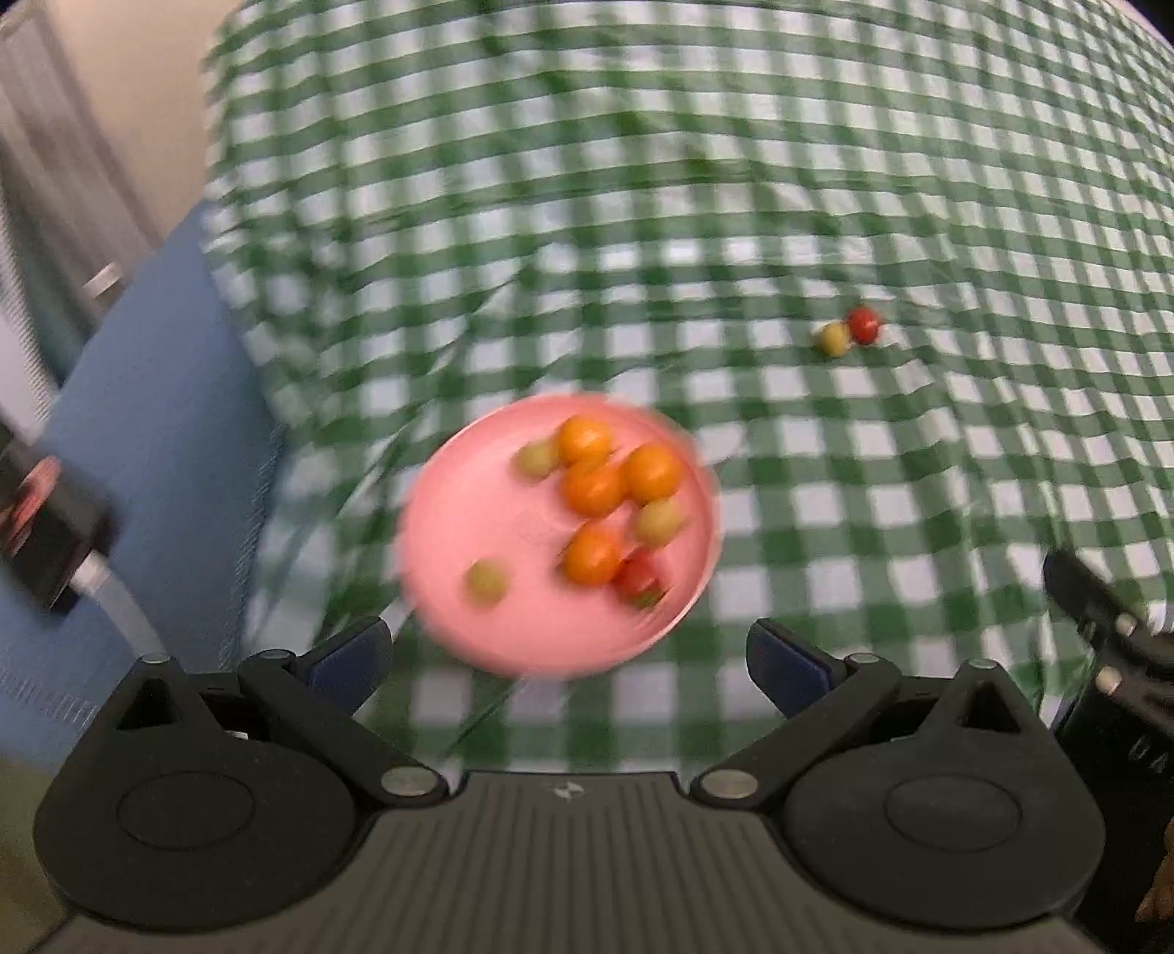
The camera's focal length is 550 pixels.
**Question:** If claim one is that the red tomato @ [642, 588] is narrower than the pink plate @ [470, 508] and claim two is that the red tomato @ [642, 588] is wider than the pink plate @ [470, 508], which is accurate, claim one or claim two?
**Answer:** claim one

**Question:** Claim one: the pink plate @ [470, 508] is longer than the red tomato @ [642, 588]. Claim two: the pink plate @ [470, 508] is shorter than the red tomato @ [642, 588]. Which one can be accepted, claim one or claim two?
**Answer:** claim one

